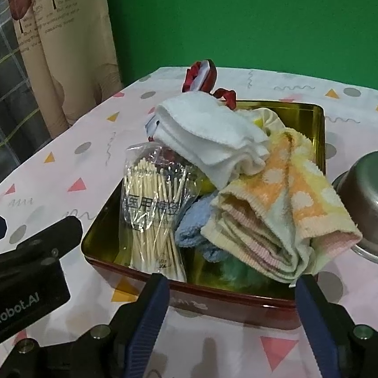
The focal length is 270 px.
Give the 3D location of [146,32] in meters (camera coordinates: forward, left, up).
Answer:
(0.614, 0.124, 0.404)

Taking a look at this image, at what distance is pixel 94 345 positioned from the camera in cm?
6.8

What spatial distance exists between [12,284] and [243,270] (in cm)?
14.5

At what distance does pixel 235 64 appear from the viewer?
52.6 cm

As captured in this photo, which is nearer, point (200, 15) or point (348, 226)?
point (348, 226)

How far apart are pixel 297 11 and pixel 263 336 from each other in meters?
0.486

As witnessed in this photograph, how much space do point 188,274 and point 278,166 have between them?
104 mm

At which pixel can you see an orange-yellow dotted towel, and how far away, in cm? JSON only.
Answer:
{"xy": [279, 209], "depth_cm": 15.2}

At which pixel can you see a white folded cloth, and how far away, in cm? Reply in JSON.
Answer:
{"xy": [209, 141], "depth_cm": 17.0}

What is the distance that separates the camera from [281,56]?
45.1 centimetres

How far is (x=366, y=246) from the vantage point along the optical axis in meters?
0.183

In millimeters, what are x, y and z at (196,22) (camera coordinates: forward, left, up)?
(517, -3, 365)

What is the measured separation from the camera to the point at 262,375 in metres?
0.141

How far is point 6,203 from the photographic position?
371 mm

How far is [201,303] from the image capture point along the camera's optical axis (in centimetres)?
16.6

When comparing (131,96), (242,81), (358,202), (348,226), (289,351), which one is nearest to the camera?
(348,226)

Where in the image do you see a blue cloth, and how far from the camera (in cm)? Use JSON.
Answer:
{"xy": [191, 230], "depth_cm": 18.7}

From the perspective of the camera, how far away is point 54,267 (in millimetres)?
98

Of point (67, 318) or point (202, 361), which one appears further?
point (67, 318)

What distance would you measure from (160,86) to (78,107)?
0.202 metres
